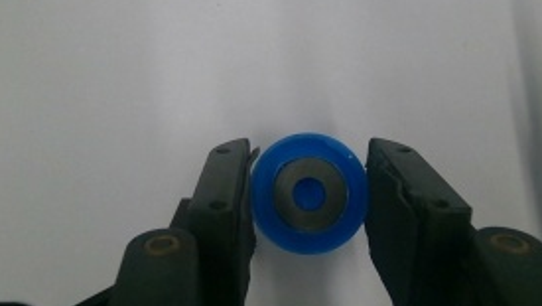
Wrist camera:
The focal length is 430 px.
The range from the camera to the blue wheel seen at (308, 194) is 8.8 centimeters.
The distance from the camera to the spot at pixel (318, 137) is 8.9 centimeters.
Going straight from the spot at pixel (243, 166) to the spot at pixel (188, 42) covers 5.5 centimeters.
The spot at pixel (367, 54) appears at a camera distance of 12.4 centimeters.
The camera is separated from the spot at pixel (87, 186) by 12.3 centimeters.
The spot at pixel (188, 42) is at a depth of 12.5 centimeters.
